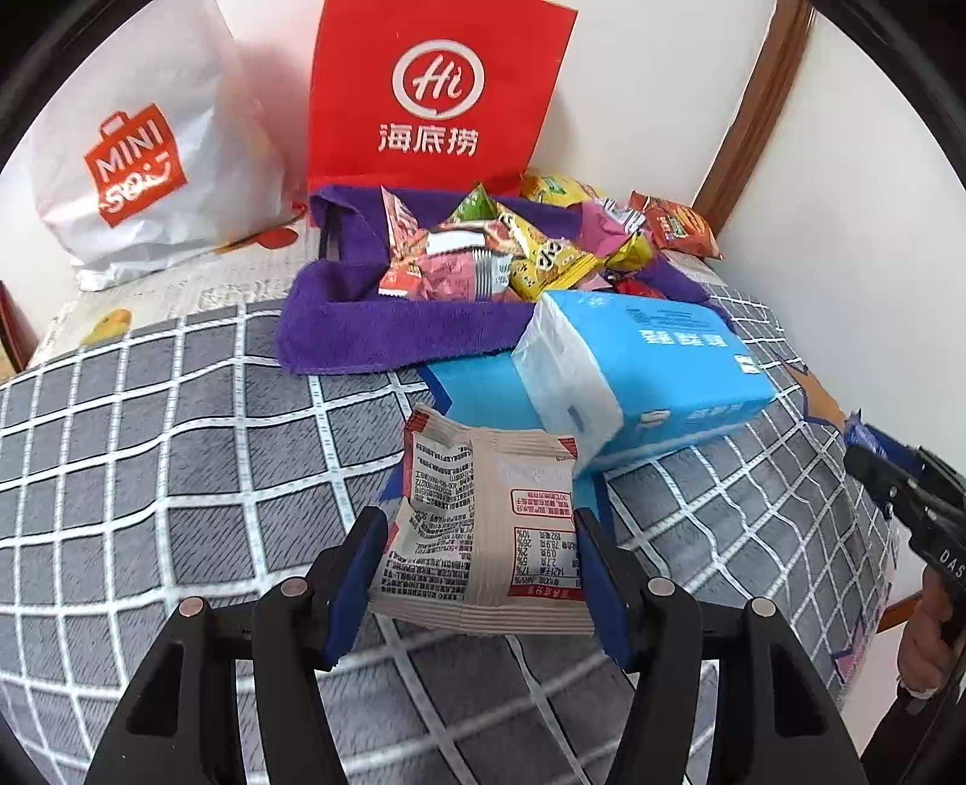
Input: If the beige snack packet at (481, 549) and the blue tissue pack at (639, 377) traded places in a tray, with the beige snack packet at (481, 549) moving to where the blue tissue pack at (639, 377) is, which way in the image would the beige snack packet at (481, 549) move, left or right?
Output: right
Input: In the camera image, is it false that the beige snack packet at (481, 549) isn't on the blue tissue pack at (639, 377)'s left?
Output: yes
